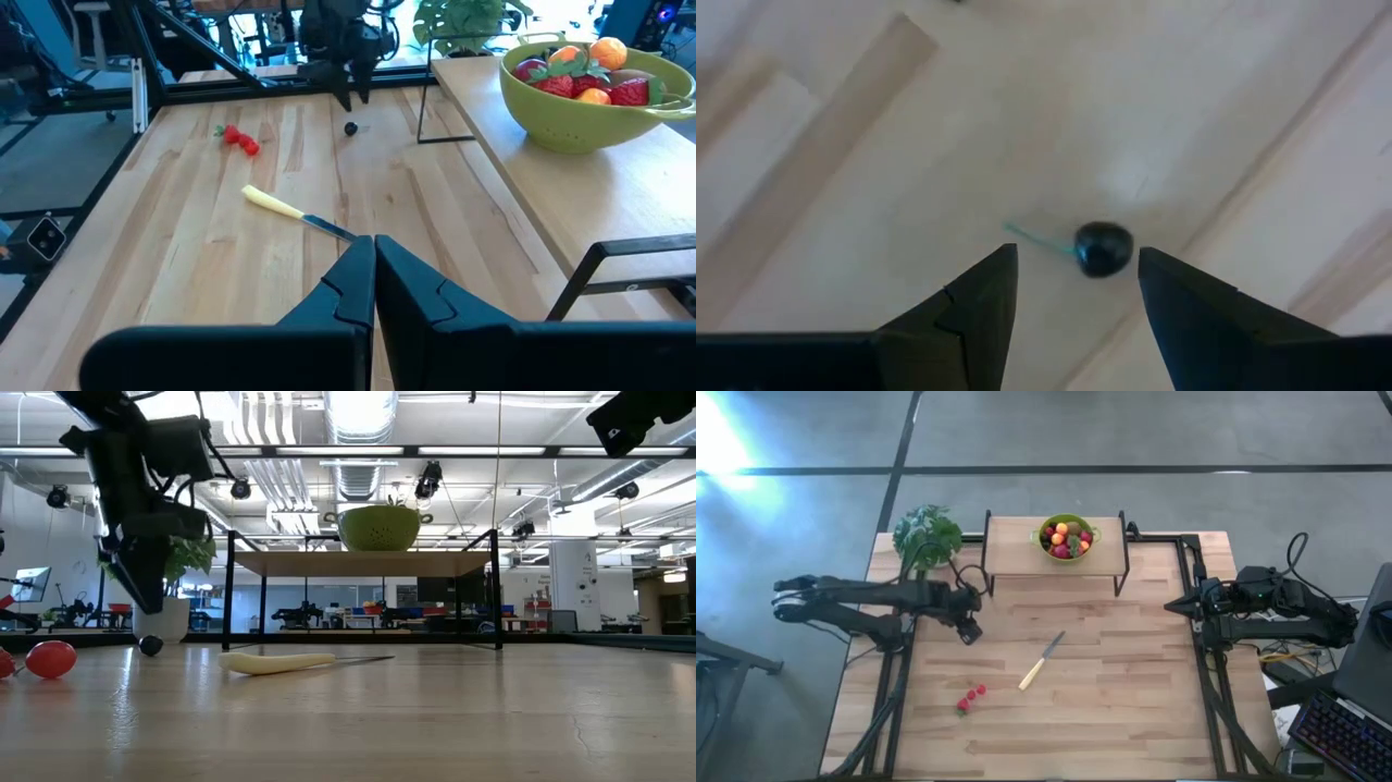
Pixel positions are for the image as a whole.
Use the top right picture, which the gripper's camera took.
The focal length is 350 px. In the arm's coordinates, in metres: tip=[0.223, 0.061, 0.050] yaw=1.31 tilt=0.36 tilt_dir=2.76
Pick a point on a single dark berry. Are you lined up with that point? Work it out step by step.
Single dark berry: pixel (1105, 247)
Going straight down, the gripper lands at: (1064, 241)
Error right in the image ~ 0.015 m
Error up in the image ~ 0.000 m
Image right, in the arm's axes = (cos(yaw), sin(yaw)) = (cos(1.31), sin(1.31)) = (0.258, 0.966)
Image up, in the arm's axes = (-sin(yaw), cos(yaw)) = (-0.966, 0.258)
Move = error right * image right + error up * image up = 0.015 * (0.258, 0.966) + 0.000 * (-0.966, 0.258) = (0.004, 0.014) m
Goal = tip + move = (0.223, 0.061) + (0.004, 0.014) = (0.227, 0.075) m
Length of the move = sqrt(0.004**2 + 0.014**2) = 0.015 m
Lined up (within 0.02 m)? 0.015 < 0.02, so yes
